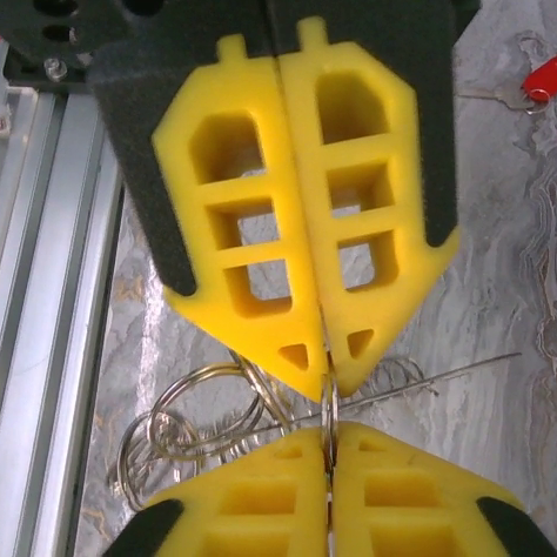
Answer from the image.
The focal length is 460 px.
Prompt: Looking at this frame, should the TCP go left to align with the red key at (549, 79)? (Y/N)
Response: N

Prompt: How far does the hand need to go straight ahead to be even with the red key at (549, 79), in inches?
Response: 11

